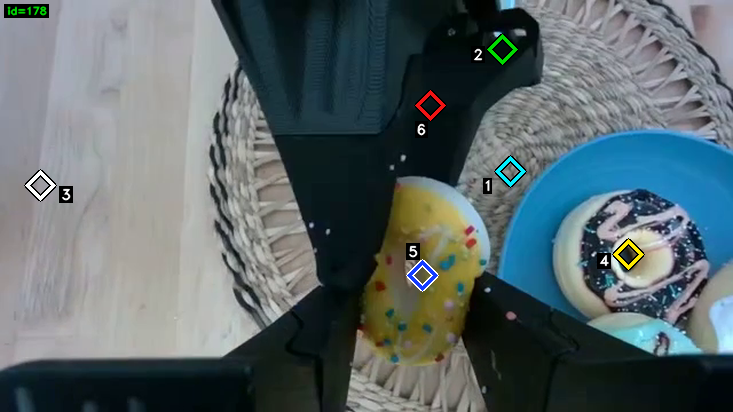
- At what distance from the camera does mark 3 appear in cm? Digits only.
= 23.8
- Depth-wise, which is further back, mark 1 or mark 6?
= mark 1
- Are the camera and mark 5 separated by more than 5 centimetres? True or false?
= True.
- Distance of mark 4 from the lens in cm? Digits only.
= 21.6
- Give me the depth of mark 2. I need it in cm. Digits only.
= 11.5
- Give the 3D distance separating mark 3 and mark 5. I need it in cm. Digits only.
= 27.4
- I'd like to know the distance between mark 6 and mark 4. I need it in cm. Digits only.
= 17.5
